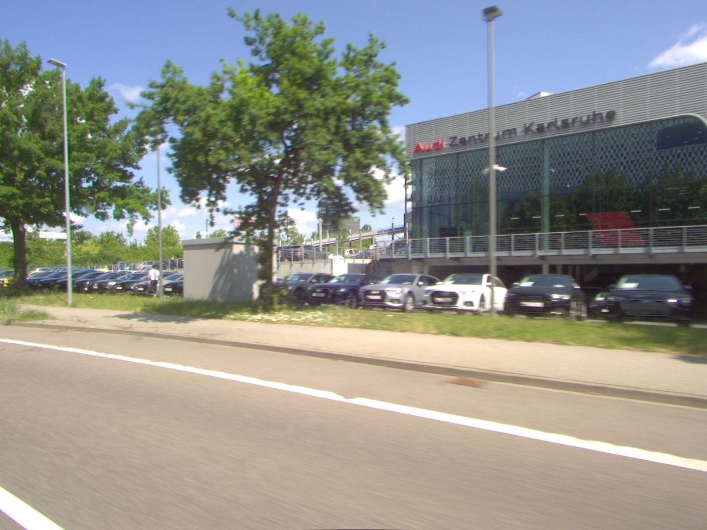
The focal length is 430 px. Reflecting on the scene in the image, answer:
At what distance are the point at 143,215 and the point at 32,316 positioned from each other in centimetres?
1195

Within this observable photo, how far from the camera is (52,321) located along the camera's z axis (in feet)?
44.7

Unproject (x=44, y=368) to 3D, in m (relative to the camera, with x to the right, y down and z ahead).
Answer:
(-5.10, 1.65, 7.15)

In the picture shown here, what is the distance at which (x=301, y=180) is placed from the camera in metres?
15.6

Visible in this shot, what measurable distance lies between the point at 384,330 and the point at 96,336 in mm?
7262

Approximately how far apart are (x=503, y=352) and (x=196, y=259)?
51.8 feet

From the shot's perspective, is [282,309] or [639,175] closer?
[282,309]

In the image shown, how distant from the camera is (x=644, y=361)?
6.77 m

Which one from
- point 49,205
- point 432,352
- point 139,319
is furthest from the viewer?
point 49,205

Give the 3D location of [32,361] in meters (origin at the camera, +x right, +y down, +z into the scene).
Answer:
(-5.81, 1.67, 7.85)

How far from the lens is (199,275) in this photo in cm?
1971

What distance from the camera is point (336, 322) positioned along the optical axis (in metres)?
11.5

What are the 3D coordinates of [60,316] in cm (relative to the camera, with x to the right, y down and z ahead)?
(-1020, 173, 1508)

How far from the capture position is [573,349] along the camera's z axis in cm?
783

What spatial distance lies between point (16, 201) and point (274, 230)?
1545cm

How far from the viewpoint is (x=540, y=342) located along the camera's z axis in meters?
8.38

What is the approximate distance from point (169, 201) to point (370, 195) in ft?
59.9

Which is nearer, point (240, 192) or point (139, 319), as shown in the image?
point (139, 319)

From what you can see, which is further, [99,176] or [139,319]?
[99,176]

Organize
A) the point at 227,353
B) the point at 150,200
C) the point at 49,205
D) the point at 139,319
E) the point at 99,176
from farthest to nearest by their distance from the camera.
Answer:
1. the point at 99,176
2. the point at 150,200
3. the point at 49,205
4. the point at 139,319
5. the point at 227,353

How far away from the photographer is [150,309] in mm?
16121

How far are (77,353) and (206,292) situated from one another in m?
11.0

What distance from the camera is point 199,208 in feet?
42.1
